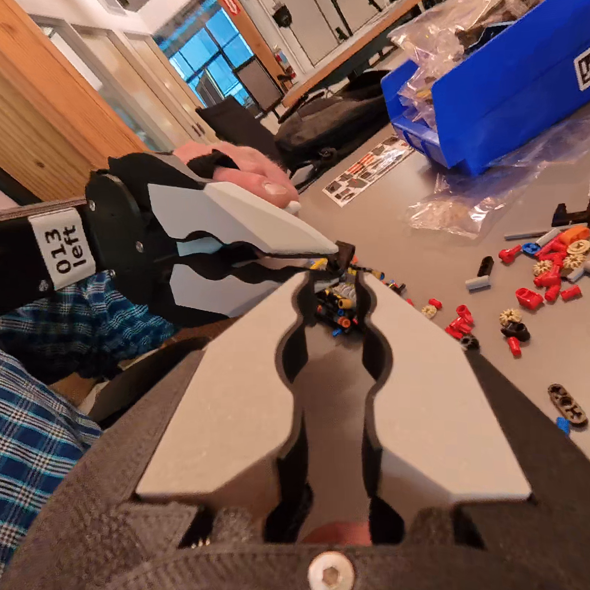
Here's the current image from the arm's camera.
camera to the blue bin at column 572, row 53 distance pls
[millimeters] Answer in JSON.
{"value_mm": 316}
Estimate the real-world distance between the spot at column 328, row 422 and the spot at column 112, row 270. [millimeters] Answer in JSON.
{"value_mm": 168}
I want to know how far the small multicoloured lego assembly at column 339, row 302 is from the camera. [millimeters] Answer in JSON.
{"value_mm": 300}
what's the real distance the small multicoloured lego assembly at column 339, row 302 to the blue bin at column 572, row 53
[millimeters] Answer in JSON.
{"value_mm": 297}
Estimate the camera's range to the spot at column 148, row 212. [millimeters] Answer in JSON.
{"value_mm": 208}
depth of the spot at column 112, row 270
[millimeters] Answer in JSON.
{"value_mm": 243}
